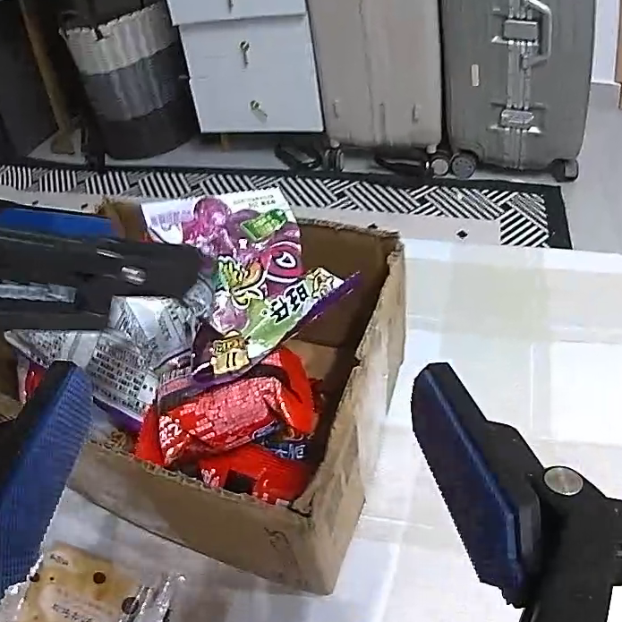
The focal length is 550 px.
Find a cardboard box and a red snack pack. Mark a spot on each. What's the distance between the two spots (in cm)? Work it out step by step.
Cardboard box: at (297, 544), depth ≈ 19.4 cm
Red snack pack: at (198, 423), depth ≈ 23.0 cm
Difference across the image ≈ 5.8 cm
Depth difference = 23.0 - 19.4 = 3.6 cm
Total distance = √(difference across the image² + depth difference²) = √(5.8² + 3.6²) = 6.8 cm
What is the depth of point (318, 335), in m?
0.377
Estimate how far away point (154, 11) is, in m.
1.695
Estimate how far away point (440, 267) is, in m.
0.444
